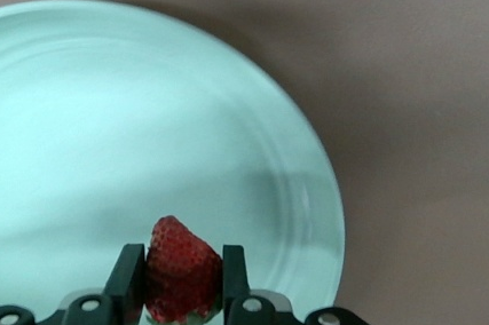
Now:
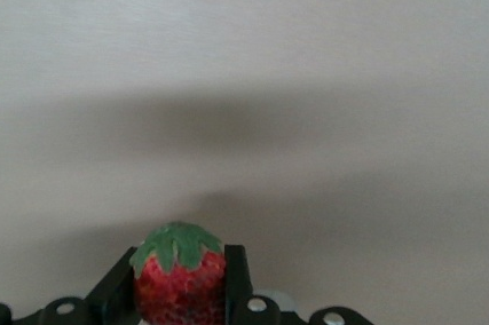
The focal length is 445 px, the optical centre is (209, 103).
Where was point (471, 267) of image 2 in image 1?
out of view
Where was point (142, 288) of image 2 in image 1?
moved
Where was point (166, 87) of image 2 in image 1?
out of view
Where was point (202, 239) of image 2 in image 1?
moved
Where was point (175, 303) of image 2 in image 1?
moved
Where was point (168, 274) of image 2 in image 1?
moved
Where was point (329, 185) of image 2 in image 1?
out of view
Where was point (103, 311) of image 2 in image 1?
on the gripper
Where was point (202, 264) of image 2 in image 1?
moved
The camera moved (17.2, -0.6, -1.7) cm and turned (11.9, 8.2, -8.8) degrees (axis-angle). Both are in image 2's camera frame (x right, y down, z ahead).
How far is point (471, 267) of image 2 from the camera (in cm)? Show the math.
Match in image 1: out of view, so can't triangulate
Depth by eye ≈ 22.2 cm
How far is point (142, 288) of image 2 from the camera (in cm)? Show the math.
Match in image 1: it moved, so can't triangulate
Depth by eye ≈ 13.8 cm
